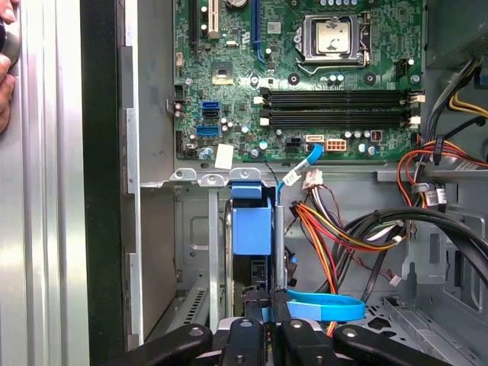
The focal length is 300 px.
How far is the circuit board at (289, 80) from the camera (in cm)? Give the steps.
Actual size: about 24.9 cm
Edge pixels: (174, 80), (421, 80)
Apparent size = 421 - 174 = 247 px
Depth = focal length * actual size / apparent size = 300 * 24.9 / 247 = 30.2 cm
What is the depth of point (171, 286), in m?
0.300
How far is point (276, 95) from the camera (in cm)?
30.2
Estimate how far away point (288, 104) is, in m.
0.302
